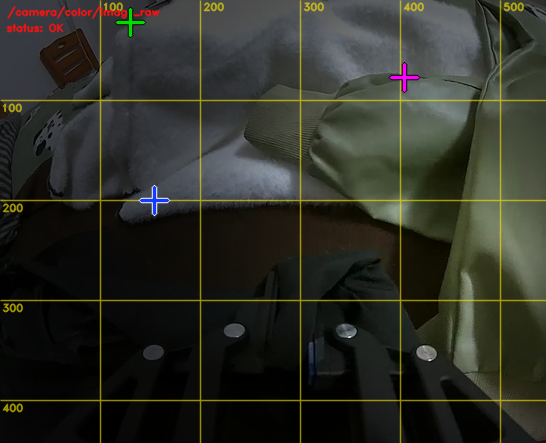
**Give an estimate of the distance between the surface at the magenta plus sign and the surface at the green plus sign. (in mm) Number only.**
1911

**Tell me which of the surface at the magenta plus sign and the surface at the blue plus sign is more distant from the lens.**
surface at the blue plus sign

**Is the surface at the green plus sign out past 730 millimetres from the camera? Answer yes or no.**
yes

